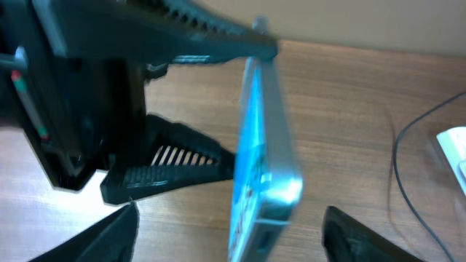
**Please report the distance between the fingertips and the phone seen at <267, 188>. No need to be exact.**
5cm

